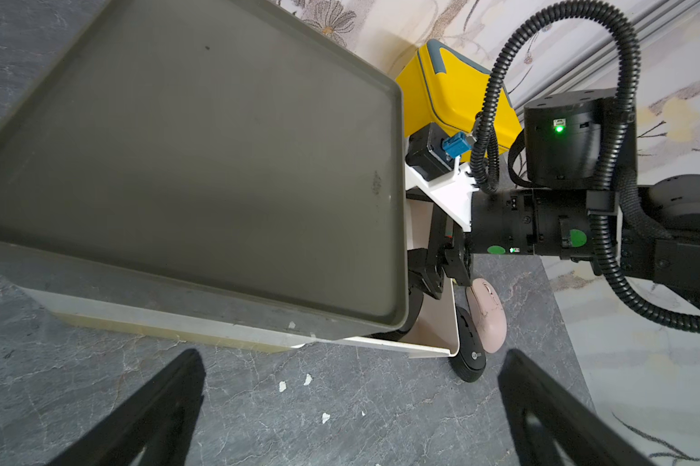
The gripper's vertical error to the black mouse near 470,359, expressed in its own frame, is 0.31m down.
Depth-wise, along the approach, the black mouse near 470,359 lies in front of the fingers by 0.23m.
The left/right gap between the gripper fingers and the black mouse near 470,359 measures 0.18m right.
